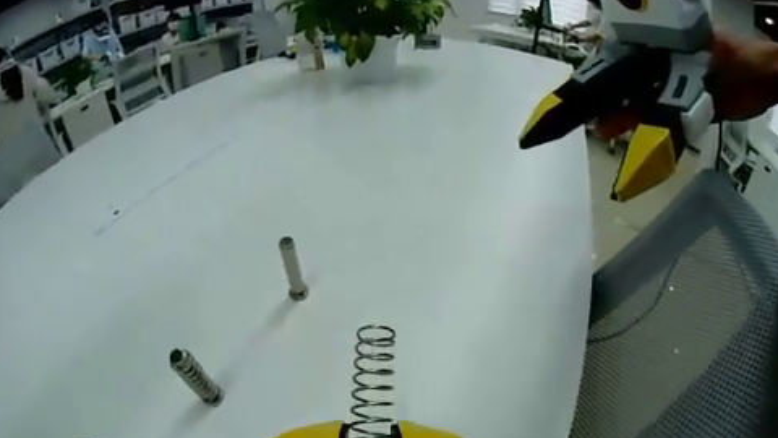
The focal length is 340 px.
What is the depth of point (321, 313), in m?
0.272
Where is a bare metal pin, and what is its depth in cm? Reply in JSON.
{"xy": [187, 369], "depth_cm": 18.1}
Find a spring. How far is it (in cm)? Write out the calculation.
Position in the image: (378, 339)
Endpoints: (352, 390), (391, 391)
Apparent size = √((391 - 352)² + (391 - 390)²) = 39 px
True size ≈ 2.6 cm
Distance = focal length · true size / apparent size = 340 · 2.6 / 39 = 22.7 cm
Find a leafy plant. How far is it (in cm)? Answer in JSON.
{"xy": [349, 4], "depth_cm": 58.8}
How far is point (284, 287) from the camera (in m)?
0.291
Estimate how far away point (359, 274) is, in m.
0.302
